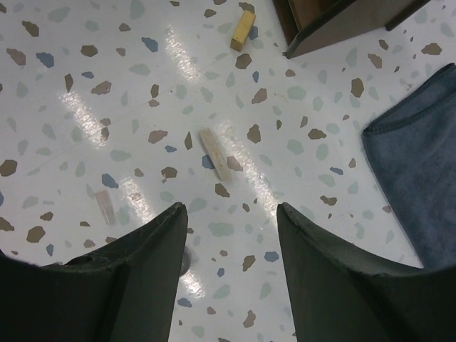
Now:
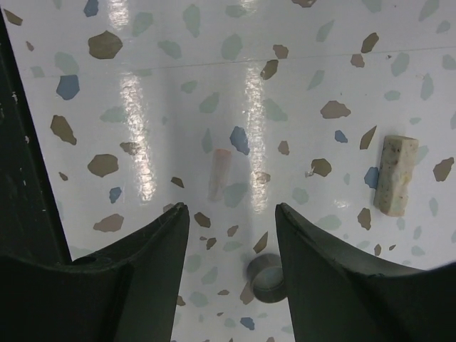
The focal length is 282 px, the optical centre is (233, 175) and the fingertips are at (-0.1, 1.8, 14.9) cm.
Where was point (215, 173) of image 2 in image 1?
[103, 208]
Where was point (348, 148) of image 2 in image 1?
[180, 153]
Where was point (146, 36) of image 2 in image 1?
[27, 152]
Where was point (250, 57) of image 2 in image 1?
[90, 134]
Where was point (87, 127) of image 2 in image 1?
[17, 217]
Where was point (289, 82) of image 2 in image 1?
[120, 135]
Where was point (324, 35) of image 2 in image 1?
[125, 101]
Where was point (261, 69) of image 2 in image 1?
[99, 137]
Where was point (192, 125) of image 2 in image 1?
[76, 186]
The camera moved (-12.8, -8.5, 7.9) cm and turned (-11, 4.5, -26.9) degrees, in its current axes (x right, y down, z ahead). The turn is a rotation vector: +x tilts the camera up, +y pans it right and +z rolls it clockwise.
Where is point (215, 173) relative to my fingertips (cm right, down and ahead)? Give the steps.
In image 1: (103, 208)
Lens distortion: small
Corrected for the turn = (103, 208) rotated by (11, -4.5, 26.9) degrees = (85, 84)
Shift in x = 85 - 215 = -130 px
Pixels from centre = 85 - 233 = -148 px
Depth = (focal length * move right - pixels from centre * move ahead) / shift = (282 * (-12.8) - (-148) * 7.9) / (-130) = (-3609.6 - (-1169.2)) / (-130) = -2440.4 / (-130) = 18.8 cm
Right of the camera = (x - centre x) * depth / focal length = (215 - 233) * 18.8 / 282 = -1.2 cm
Down from the camera = (y - centre y) * depth / focal length = (173 - 175) * 18.8 / 282 = -0.1 cm
Offset = (right, down, depth) - fingertips = (-1.2, -0.1, 18.8) - (-0.1, 1.8, 14.9) = (-1.1, -1.9, 3.9) cm
Between the fingers? no
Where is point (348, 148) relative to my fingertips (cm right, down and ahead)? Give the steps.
In image 1: (180, 153)
Lens distortion: small
Corrected for the turn = (180, 153) rotated by (11, -4.5, 26.9) degrees = (184, 70)
Shift in x = 184 - 348 = -164 px
Pixels from centre = 184 - 233 = -49 px
Depth = (focal length * move right - pixels from centre * move ahead) / shift = (282 * (-12.8) - (-49) * 7.9) / (-164) = (-3609.6 - (-387.1)) / (-164) = -3222.5 / (-164) = 19.6 cm
Right of the camera = (x - centre x) * depth / focal length = (348 - 233) * 19.6 / 282 = 8.0 cm
Down from the camera = (y - centre y) * depth / focal length = (148 - 175) * 19.6 / 282 = -1.9 cm
Offset = (right, down, depth) - fingertips = (8.0, -1.9, 19.6) - (-0.1, 1.8, 14.9) = (8.1, -3.7, 4.7) cm
Between the fingers? no
